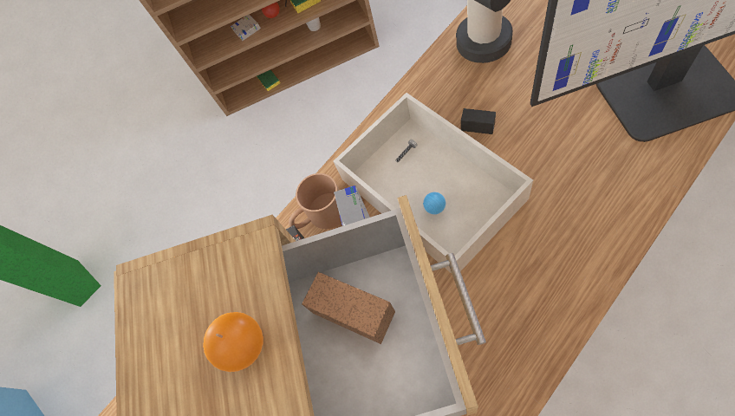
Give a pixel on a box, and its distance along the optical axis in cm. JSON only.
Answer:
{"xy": [349, 307], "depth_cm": 64.2}

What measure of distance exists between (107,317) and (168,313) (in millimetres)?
1546

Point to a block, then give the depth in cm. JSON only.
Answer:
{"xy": [478, 120], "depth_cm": 94.8}

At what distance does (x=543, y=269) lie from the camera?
0.844 meters

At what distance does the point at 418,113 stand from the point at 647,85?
1.441 ft

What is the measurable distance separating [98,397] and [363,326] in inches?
61.96

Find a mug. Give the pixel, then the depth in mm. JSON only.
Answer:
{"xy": [316, 198], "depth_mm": 981}

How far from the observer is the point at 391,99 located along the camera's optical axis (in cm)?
105.4

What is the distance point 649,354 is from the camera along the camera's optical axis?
1.492 meters

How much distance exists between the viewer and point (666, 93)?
928 mm

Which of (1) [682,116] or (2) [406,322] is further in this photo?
(1) [682,116]

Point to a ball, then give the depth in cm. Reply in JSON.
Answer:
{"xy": [434, 203], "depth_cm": 88.7}

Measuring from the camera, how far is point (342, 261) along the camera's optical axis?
71.4cm

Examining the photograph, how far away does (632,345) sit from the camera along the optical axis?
1511 mm

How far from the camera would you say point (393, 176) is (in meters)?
0.971

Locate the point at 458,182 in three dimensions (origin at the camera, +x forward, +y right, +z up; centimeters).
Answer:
(93.9, 17.3, 4.9)

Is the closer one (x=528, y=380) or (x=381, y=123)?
(x=528, y=380)

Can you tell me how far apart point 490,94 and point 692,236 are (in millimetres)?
1062

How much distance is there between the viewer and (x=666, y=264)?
1.590 metres

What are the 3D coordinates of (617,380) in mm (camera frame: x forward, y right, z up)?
(1478, 751, -519)

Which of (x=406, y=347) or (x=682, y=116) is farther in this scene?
(x=682, y=116)
